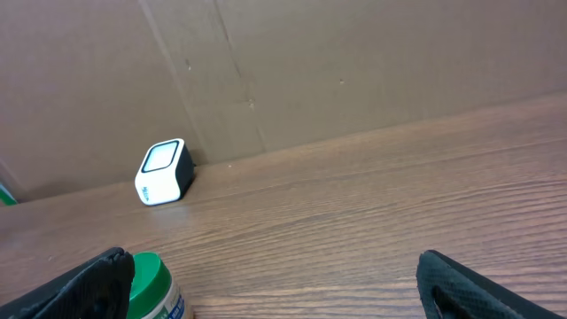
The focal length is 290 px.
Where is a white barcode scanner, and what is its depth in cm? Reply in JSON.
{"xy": [164, 177], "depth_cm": 54.7}
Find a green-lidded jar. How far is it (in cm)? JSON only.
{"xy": [156, 298], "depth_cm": 25.4}
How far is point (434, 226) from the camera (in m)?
0.33
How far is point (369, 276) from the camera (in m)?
0.29
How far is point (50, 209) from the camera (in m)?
0.72
